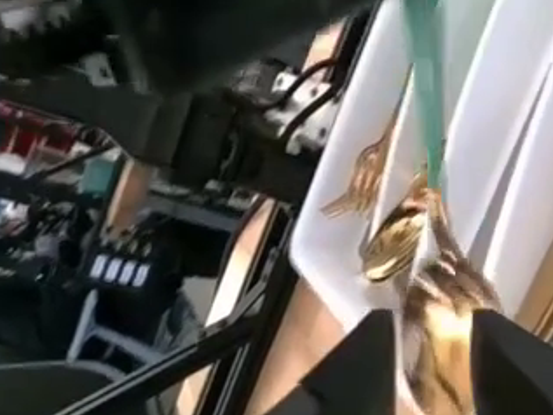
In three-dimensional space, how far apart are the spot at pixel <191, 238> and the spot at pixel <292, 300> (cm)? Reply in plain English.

Somewhere around 153 centimeters.

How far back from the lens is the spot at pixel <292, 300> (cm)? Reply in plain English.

The depth is 53 centimeters.

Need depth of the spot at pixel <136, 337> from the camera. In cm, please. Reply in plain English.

I'd estimate 207 centimeters.

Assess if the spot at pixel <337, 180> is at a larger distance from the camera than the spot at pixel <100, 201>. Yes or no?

no

